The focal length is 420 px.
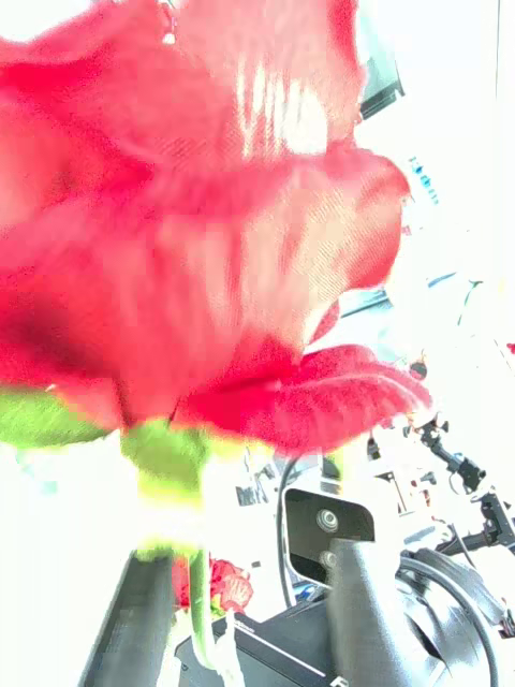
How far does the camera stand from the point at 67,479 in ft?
1.712

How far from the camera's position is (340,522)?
0.164 metres

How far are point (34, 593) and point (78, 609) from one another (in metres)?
0.059

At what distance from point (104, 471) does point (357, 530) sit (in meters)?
0.499

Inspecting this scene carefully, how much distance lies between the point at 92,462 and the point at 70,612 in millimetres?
176

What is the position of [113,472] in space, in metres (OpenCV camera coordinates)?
(-0.200, 0.182, 0.591)

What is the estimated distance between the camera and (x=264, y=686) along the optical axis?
0.166m

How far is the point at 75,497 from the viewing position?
0.522 metres

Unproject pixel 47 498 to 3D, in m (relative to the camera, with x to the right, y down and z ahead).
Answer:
(-0.242, 0.181, 0.488)

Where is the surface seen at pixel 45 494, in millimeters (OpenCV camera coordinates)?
(-244, 176, 487)

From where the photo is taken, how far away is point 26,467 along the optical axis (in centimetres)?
48.2

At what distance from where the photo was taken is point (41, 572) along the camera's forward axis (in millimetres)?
444

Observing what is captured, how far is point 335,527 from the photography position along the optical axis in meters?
0.167

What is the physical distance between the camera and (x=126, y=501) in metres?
0.584

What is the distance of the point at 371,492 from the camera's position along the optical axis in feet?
0.537
